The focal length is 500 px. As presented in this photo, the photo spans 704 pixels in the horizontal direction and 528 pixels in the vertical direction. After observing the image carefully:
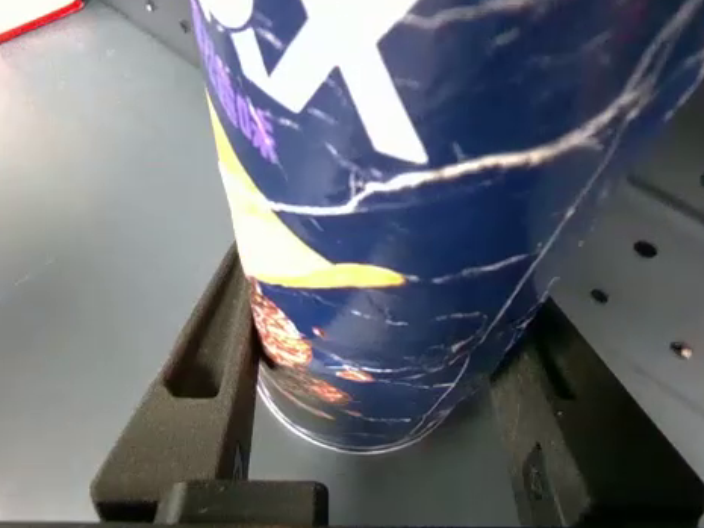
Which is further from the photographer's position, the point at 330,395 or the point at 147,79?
the point at 147,79

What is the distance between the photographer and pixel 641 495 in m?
0.070

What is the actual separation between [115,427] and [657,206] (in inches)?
6.37

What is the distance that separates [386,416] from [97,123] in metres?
0.203

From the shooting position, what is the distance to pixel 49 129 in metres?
0.225

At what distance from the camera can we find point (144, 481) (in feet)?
0.222

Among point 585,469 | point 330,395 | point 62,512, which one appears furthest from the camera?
point 62,512

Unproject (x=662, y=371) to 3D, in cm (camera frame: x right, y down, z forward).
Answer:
(9.2, 3.2, 14.9)

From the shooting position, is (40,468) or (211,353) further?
(40,468)

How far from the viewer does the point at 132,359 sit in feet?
0.533

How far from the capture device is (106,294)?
0.576 ft

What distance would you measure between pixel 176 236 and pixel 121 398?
0.065 m

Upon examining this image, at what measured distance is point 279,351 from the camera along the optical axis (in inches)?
3.62

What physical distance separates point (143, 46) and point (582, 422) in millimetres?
264

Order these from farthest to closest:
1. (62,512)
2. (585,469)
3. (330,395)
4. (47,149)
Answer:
(47,149)
(62,512)
(330,395)
(585,469)

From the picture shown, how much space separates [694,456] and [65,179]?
0.825 ft

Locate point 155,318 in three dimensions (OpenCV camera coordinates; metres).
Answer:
(-0.069, 0.019, 0.171)

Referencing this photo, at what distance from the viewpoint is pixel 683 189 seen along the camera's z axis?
0.113 metres

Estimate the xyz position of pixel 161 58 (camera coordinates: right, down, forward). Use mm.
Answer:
(-97, -105, 249)

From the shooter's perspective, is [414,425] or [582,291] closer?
[414,425]

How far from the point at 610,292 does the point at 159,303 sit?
14.6cm

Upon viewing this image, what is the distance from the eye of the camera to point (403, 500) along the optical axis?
14.4 centimetres

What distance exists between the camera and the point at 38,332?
0.166 m
